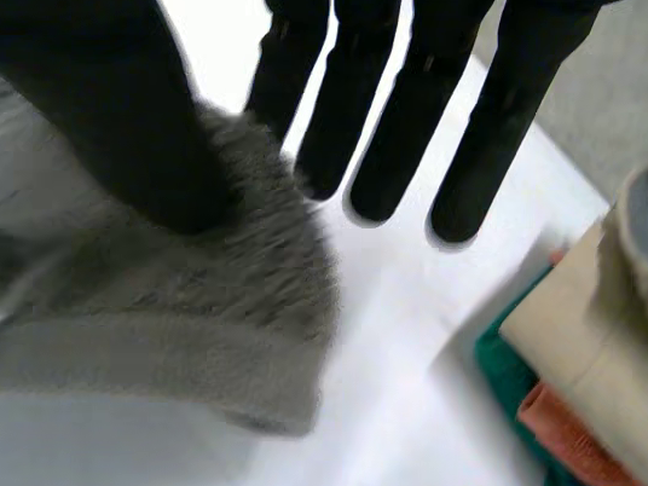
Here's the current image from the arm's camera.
(1) Which object lies further away from the lens, point 366,446 or point 225,23?
Solution: point 225,23
(2) Depth estimate for point 528,458, please.
Solution: approx. 26.0 cm
(3) Would you say point 359,305 sits under 20 cm away from the camera?
Solution: nope
(4) How far is point 225,23 away from point 359,305?
Solution: approx. 20.7 cm
(5) Please verify whether the lens is less than 6 cm from point 354,114.
Solution: nope
(6) Can you tell how far point 348,377 is from the camera?
Solution: approx. 22.2 cm
(7) Camera-to-point 418,264 range?
Solution: approx. 29.5 cm
